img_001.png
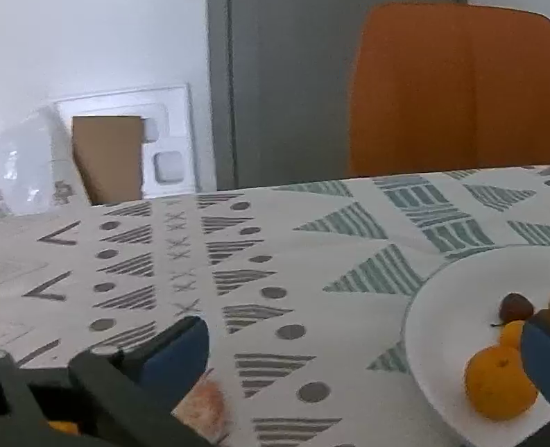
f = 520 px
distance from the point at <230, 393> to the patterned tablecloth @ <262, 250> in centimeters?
Approximately 15 cm.
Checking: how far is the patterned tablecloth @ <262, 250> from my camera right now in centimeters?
Approximately 41 cm.
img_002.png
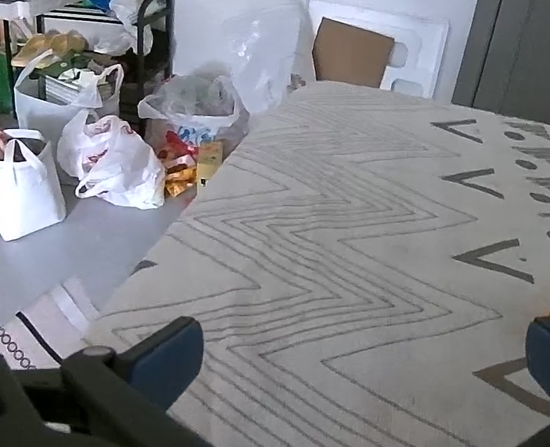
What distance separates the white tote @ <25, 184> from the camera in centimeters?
Approximately 119 cm.
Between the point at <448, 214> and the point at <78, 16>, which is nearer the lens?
The point at <448, 214>.
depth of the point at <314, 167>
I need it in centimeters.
Approximately 33 cm.
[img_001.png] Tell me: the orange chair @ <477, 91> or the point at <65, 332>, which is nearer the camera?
The point at <65, 332>.
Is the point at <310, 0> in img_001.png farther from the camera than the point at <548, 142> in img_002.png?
Yes.
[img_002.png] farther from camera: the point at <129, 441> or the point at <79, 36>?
The point at <79, 36>.
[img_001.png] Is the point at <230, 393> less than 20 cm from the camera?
No.
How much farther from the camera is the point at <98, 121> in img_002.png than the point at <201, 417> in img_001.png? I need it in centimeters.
111 cm.
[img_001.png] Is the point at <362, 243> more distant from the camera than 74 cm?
No.
